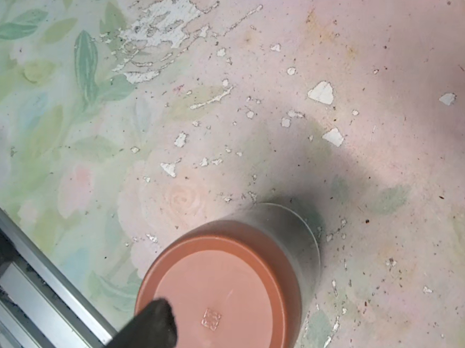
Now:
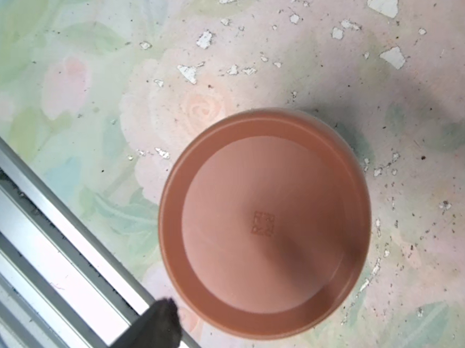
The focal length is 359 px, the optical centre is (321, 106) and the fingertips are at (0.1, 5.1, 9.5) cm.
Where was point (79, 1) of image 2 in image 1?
[84, 121]
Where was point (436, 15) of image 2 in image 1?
[365, 97]
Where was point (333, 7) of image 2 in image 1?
[280, 101]
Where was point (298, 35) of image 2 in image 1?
[254, 127]
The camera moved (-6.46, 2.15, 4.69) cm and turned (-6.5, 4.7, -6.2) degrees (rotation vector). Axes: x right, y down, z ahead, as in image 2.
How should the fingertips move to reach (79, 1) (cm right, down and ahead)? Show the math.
Match in image 1: (84, 121)
Lens distortion: small, but non-square pixels can throw off triangulation
Depth by eye ~ 25.2 cm
Right of the camera ~ -17.1 cm
Down from the camera ~ -6.9 cm
Offset = (right, down, depth) - fingertips = (-17.1, -6.9, 25.2) - (0.1, 5.1, 9.5) = (-17.2, -12.0, 15.7) cm
Between the fingers? no
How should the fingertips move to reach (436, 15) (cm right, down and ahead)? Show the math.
Match in image 1: (365, 97)
Lens distortion: small
Without the rotation = (365, 97) rotated by (6.5, -4.7, 6.2) degrees = (339, 59)
Disparity in x = 339 - 436 = -97 px
Pixels from centre = 339 - 321 = 18 px
Depth = (focal length * move right - pixels from centre * move ahead) / disparity = (359 * (-6.46) - 18 * 4.69) / (-97) = (-2319.14 - 84.42) / (-97) = -2403.56 / (-97) = 24.8 cm
Right of the camera ~ 7.9 cm
Down from the camera ~ -5.9 cm
Offset = (right, down, depth) - fingertips = (7.9, -5.9, 24.8) - (0.1, 5.1, 9.5) = (7.8, -11.0, 15.3) cm
Between the fingers? no
